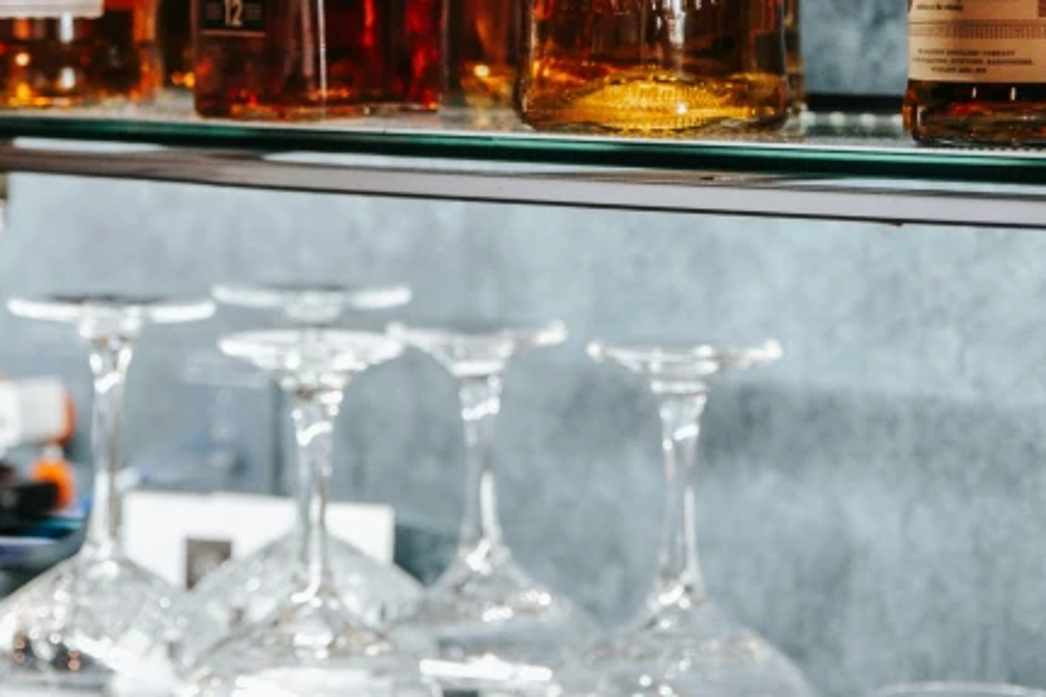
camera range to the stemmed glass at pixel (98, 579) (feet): 5
